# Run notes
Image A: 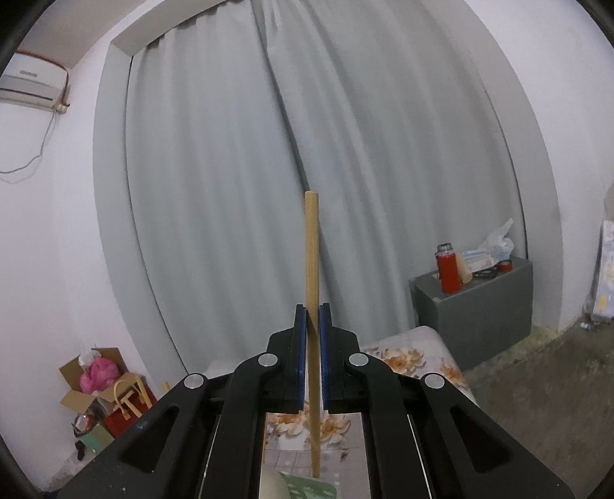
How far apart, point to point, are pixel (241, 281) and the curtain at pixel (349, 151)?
0.755 m
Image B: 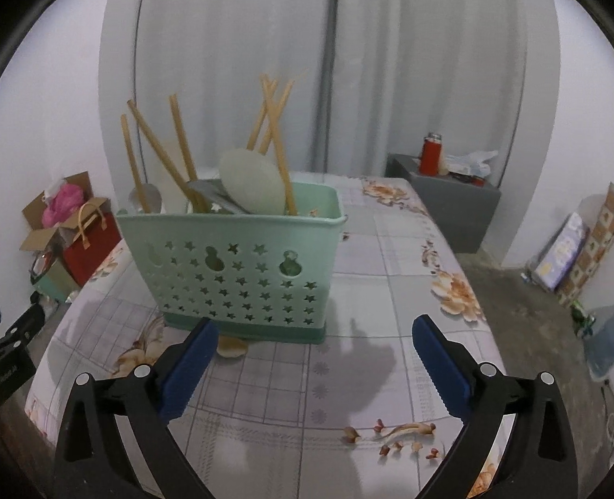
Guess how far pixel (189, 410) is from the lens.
0.165 m
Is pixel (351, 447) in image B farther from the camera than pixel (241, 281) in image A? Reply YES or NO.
NO
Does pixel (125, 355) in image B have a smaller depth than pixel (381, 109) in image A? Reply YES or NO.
YES
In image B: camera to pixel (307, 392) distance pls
0.191 m
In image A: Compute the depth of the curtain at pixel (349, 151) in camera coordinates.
0.944 m
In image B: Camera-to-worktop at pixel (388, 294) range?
0.290 m
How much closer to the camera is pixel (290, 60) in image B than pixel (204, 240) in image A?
0.306 m
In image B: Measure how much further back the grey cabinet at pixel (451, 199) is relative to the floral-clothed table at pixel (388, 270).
0.618 m
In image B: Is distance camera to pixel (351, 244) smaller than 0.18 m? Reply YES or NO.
NO
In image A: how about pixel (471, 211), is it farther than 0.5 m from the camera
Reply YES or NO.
YES
